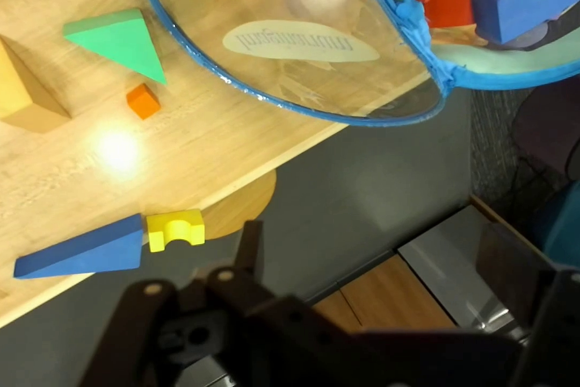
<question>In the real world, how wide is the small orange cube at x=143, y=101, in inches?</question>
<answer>1.2 inches</answer>
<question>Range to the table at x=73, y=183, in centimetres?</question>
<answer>48.3 centimetres</answer>
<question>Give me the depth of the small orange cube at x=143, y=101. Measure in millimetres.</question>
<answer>436 millimetres</answer>
